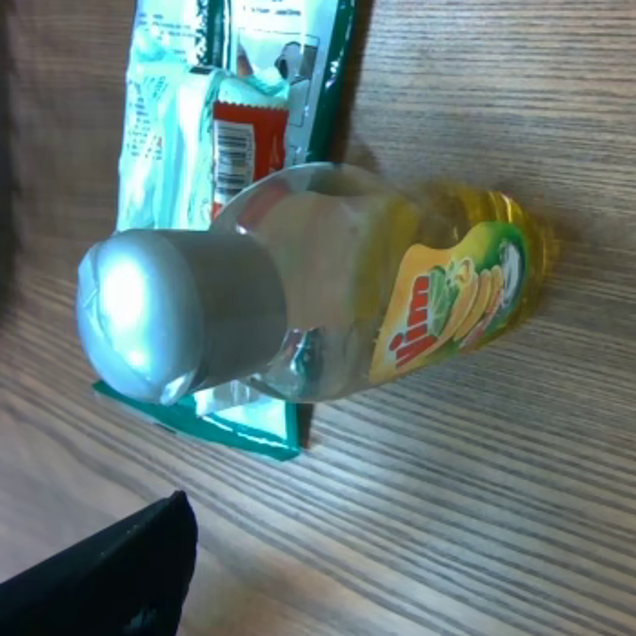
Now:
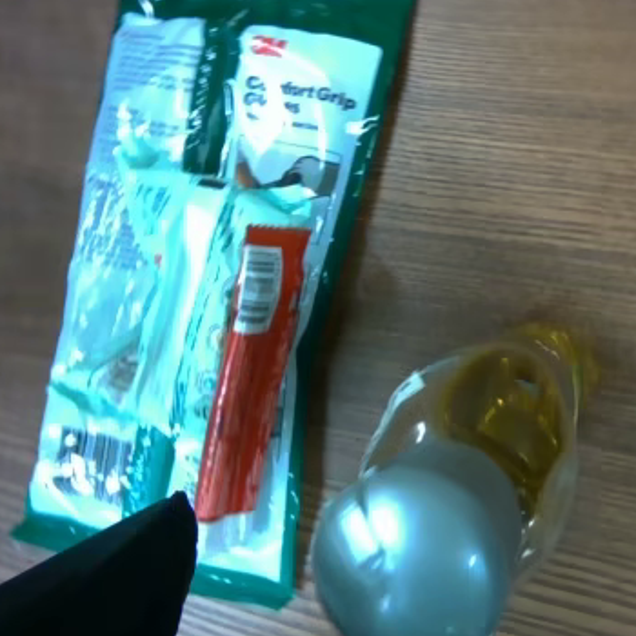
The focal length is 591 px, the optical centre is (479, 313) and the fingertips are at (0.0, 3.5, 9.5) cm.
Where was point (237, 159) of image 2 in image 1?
[237, 51]
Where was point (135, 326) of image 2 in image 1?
[157, 206]
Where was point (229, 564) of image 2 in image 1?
[244, 420]
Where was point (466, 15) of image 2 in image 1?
out of view
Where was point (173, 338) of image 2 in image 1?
[178, 213]
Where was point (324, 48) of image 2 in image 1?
out of view
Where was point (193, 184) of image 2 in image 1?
[186, 72]
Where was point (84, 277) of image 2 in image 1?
[129, 169]
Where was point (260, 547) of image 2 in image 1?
[266, 410]
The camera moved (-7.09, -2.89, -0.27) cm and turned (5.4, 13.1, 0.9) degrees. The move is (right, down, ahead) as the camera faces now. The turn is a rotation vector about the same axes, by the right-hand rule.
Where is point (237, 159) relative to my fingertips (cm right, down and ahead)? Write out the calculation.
In image 1: (237, 51)
Lens distortion: small
With the camera's turn undone = (237, 51) rotated by (-5.4, -13.1, -0.9) degrees = (69, 91)
Shift in x = 69 − 237 = -168 px
Pixels from centre = 69 − 479 = -410 px
Depth = (focal length × move right − pixels from centre × move ahead) ÷ shift = (591 × (-7.09) − (-410) × (-0.27)) ÷ (-168) = (-4190.19 − 110.7) ÷ (-168) = -4300.89 ÷ (-168) = 25.6 cm
Right of the camera = (x − centre x) × depth ÷ focal length = (237 − 479) × 25.6 ÷ 591 = -10.5 cm
Down from the camera = (y − centre y) × depth ÷ focal length = (159 − 313) × 25.6 ÷ 591 = -6.7 cm
Offset = (right, down, depth) − fingertips = (-10.5, -6.7, 25.6) − (0.0, 3.5, 9.5) = (-10.5, -10.2, 16.1) cm
Between the fingers? no
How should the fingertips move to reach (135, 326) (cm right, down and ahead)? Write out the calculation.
In image 1: (157, 206)
Lens distortion: small
With the camera's turn undone = (157, 206) rotated by (-5.4, -13.1, -0.9) degrees = (-42, 256)
Shift in x = -42 − 135 = -177 px
Pixels from centre = -42 − 479 = -521 px
Depth = (focal length × move right − pixels from centre × move ahead) ÷ shift = (591 × (-7.09) − (-521) × (-0.27)) ÷ (-177) = (-4190.19 − 140.67) ÷ (-177) = -4330.86 ÷ (-177) = 24.5 cm
Right of the camera = (x − centre x) × depth ÷ focal length = (135 − 479) × 24.5 ÷ 591 = -14.3 cm
Down from the camera = (y − centre y) × depth ÷ focal length = (326 − 313) × 24.5 ÷ 591 = 0.5 cm
Offset = (right, down, depth) − fingertips = (-14.3, 0.5, 24.5) − (0.0, 3.5, 9.5) = (-14.3, -3.0, 15.0) cm
Between the fingers? no
